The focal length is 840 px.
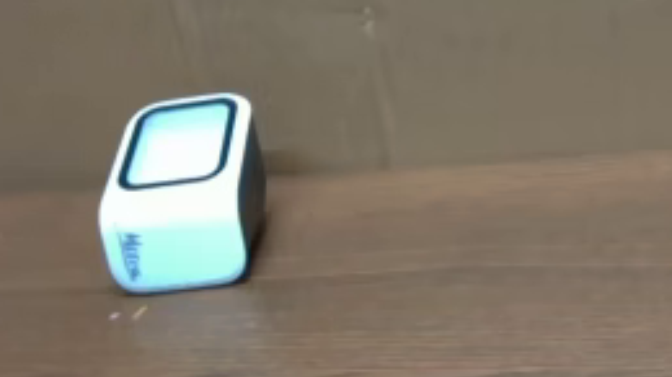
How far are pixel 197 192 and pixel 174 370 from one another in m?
0.11

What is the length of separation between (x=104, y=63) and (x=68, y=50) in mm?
32

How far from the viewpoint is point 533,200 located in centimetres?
56.2

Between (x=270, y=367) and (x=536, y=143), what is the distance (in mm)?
284

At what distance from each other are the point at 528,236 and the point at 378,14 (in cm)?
20.3

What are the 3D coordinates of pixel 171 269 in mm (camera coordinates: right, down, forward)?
(-100, 51, 531)

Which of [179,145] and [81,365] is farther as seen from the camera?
[179,145]

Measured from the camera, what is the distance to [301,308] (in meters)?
0.49

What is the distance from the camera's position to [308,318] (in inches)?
18.93

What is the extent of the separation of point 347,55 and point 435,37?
0.226 ft

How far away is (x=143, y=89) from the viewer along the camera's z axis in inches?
27.43

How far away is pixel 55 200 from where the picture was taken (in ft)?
2.41

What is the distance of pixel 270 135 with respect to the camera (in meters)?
0.68

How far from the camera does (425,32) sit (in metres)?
0.61

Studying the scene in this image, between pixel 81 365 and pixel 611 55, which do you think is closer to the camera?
pixel 81 365

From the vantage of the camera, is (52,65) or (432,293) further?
(52,65)

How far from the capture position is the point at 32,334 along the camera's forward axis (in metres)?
0.53

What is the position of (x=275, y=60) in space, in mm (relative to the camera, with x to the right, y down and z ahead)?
(-45, -98, 652)

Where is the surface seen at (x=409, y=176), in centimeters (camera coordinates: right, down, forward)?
(5.8, -0.9, 63.8)

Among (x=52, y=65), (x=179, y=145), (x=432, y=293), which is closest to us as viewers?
(x=432, y=293)

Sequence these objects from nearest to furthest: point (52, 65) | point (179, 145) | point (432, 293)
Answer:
1. point (432, 293)
2. point (179, 145)
3. point (52, 65)

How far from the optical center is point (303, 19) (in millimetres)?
630

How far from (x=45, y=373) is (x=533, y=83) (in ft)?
1.23
